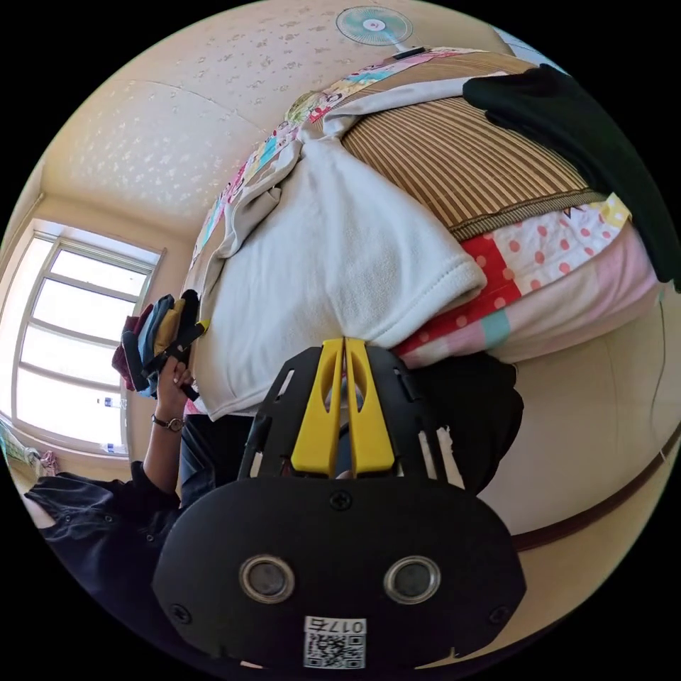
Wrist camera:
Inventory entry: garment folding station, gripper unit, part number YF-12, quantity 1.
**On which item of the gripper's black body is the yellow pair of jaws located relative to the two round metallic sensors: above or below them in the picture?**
The yellow jaws are above the two round metallic sensors in the picture.

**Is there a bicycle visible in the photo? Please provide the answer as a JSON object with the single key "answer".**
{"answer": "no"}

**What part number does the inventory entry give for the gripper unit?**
The part number given for the gripper unit is YF-12.

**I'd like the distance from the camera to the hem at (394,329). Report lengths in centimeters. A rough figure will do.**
about 17 centimetres

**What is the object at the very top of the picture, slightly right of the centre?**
It is an electric fan.

